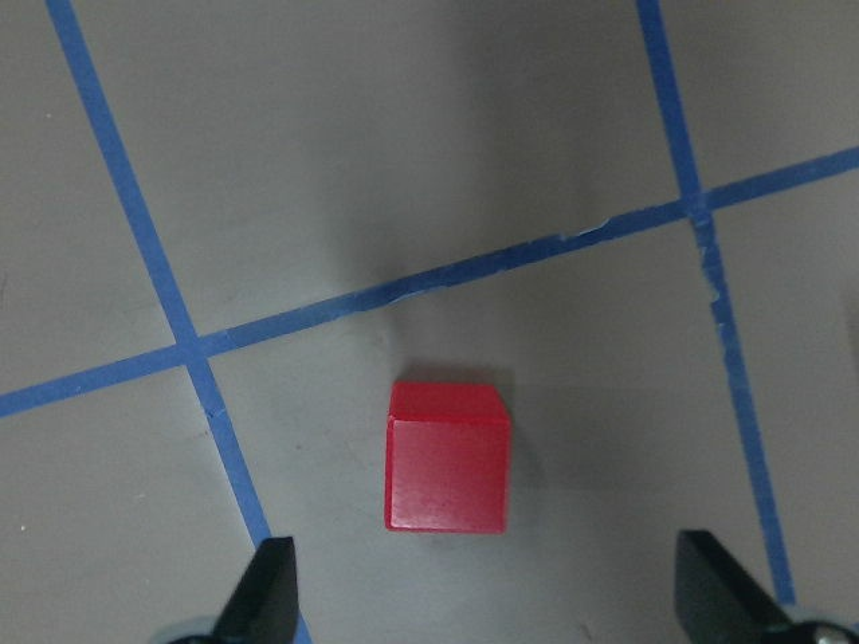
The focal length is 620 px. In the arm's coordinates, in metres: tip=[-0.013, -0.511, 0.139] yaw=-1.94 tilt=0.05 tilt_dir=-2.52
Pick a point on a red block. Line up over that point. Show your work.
Red block: at (448, 456)
Going straight down, the gripper lands at: (459, 448)
Gap right in the image ≈ -0.004 m
Gap up in the image ≈ -0.004 m
Image right, in the arm's axes = (cos(yaw), sin(yaw)) = (cos(-1.94), sin(-1.94)) = (-0.361, -0.933)
Image up, in the arm's axes = (-sin(yaw), cos(yaw)) = (0.933, -0.361)
Move = gap right × image right + gap up × image up = -0.004 × (-0.361, -0.933) + (-0.004) × (0.933, -0.361) = (-0.002, 0.005) m
Goal = tip + move = (-0.013, -0.511) + (-0.002, 0.005) = (-0.015, -0.506) m
Distance to move = √((-0.002)² + 0.005²) = 0.005 m
Already lined up (within 0.02 m)? 0.005 < 0.02, so yes
